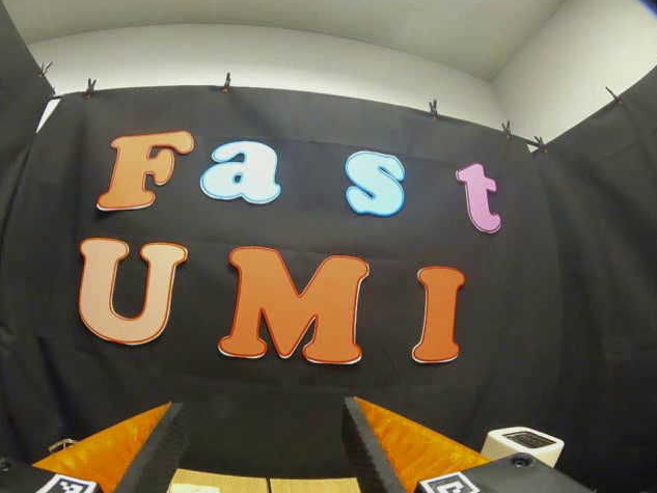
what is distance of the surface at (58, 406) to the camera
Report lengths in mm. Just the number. 631
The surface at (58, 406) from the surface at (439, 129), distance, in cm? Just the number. 172.0
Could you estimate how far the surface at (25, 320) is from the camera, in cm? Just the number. 65.7
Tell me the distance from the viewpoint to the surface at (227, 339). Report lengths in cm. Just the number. 76.1
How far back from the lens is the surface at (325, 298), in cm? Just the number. 83.3
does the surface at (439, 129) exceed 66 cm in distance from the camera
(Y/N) Y
